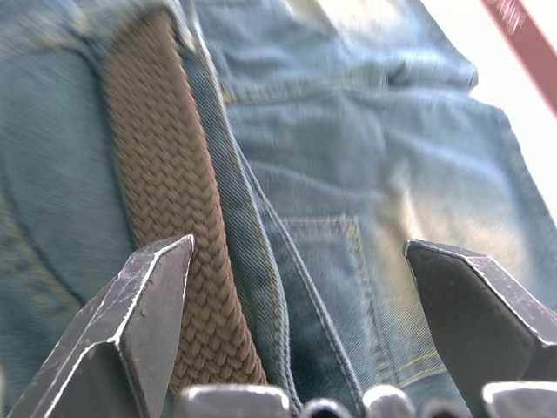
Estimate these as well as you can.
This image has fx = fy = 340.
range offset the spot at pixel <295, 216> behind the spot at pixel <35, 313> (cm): 7.0
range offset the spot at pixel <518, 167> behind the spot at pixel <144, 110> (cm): 17.6
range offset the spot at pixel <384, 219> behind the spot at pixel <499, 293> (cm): 14.0
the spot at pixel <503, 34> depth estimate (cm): 43.0
